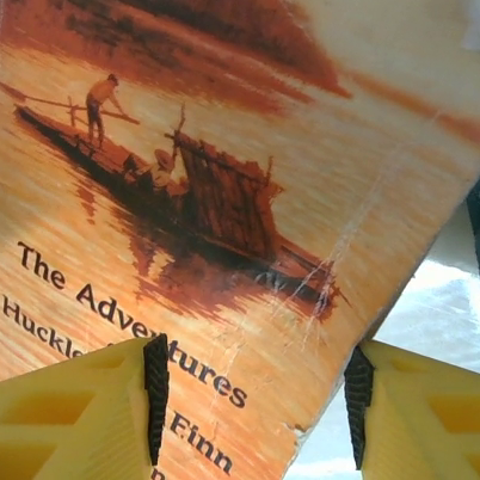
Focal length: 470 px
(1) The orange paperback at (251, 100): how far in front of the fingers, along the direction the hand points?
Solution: 1.2 cm
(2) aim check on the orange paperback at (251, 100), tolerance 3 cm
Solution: no
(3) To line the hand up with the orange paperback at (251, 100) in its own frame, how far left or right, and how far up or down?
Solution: left: 0.1 cm / up: 5.0 cm
